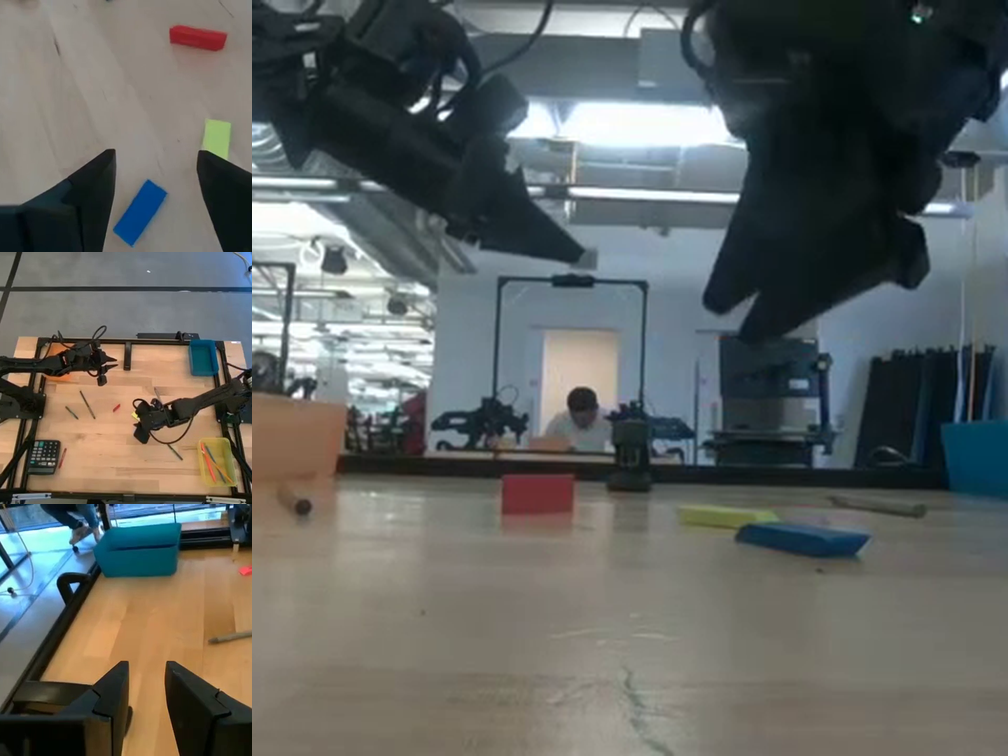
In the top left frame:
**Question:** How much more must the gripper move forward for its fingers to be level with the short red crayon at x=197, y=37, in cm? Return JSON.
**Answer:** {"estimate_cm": 12.3}

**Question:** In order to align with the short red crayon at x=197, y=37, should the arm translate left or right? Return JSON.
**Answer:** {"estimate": "right"}

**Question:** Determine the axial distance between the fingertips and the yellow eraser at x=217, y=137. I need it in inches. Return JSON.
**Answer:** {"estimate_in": 2.9}

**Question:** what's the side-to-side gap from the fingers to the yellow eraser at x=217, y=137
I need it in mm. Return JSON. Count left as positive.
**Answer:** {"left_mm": -57}

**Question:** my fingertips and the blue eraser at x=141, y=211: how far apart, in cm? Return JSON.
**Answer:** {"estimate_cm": 9.2}

